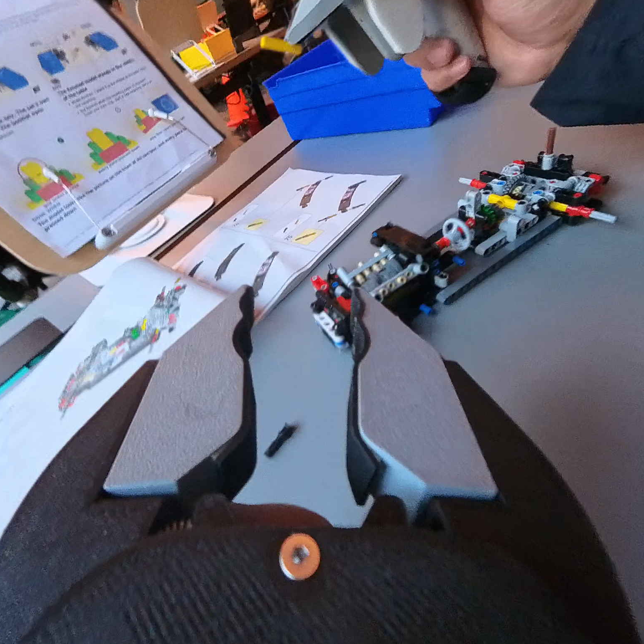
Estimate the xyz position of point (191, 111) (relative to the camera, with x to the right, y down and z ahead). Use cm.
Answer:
(-19.1, -30.3, 47.5)

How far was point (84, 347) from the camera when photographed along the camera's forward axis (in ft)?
1.071

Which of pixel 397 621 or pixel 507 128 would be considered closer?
pixel 397 621

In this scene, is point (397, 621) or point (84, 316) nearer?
point (397, 621)

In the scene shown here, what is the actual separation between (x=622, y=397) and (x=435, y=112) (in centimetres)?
44.2

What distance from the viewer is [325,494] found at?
0.624ft

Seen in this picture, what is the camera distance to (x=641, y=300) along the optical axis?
0.716 feet

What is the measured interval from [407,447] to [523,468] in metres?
0.022

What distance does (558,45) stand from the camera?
0.758ft

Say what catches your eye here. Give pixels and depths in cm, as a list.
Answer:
- brick chassis [402,267]: 25.7 cm
- desk [553,376]: 20.1 cm

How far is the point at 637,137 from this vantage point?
0.327 meters

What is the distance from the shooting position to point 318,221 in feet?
1.279

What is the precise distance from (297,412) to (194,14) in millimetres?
2218

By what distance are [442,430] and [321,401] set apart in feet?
0.533

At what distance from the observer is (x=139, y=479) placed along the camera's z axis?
0.203 ft

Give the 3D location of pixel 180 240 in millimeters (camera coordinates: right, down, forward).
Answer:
(-213, -121, 486)

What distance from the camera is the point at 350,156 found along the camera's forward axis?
0.500 m

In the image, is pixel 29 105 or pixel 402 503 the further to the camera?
pixel 29 105
